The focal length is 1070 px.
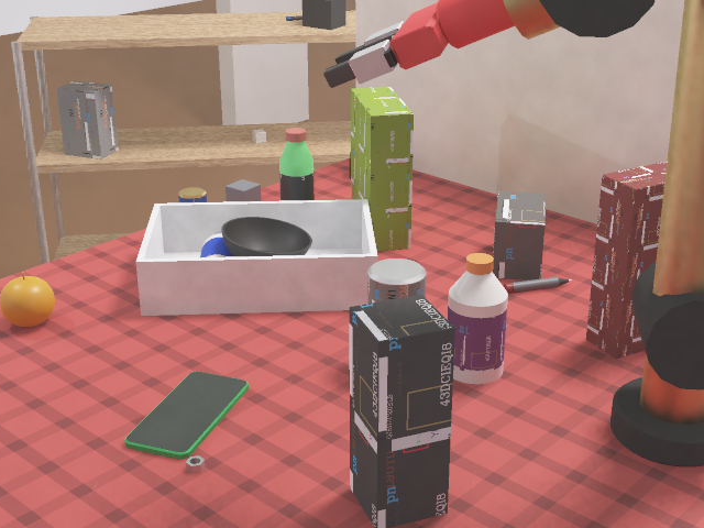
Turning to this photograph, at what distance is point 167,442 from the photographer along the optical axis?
1086mm

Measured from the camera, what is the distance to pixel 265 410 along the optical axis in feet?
3.787

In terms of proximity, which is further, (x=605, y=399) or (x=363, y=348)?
(x=605, y=399)

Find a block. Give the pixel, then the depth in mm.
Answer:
(243, 191), 1658 mm

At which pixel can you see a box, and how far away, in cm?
(383, 163), 148.7 cm

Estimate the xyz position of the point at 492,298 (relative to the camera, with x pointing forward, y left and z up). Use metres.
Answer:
(1.166, -0.154, -0.038)

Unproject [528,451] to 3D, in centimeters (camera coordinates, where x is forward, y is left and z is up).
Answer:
(108.1, -17.9, -19.1)

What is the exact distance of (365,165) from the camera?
4.980 ft

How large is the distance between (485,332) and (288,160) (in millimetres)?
506

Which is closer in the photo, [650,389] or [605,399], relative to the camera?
[650,389]

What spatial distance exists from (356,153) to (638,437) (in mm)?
676

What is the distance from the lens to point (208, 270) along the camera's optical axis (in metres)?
1.338

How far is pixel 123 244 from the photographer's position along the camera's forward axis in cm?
156.6

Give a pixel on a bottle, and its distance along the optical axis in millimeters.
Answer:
[477,321], 1169 millimeters

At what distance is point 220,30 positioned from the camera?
227.2cm

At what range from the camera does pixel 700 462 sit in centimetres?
104.9

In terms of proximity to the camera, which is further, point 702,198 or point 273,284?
point 273,284

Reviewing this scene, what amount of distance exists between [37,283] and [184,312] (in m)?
0.181

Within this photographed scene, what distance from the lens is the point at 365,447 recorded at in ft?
3.152

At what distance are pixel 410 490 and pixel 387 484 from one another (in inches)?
1.01
